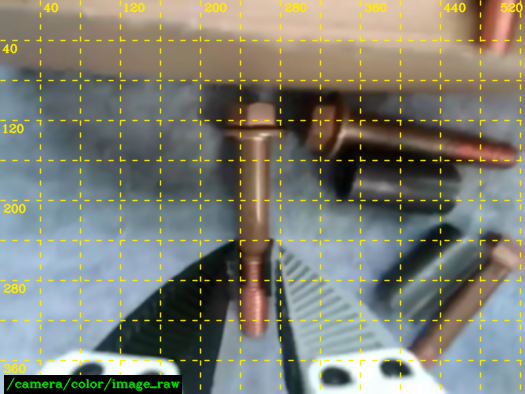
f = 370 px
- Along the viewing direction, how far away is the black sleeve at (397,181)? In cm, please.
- 11 cm
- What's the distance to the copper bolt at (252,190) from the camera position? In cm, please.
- 11 cm
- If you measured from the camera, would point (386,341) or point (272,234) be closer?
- point (386,341)
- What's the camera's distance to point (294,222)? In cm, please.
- 12 cm
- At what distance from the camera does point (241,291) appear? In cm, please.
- 12 cm
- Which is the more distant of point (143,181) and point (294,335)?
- point (143,181)
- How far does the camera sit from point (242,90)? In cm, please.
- 11 cm
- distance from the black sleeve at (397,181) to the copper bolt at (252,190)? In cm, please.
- 4 cm
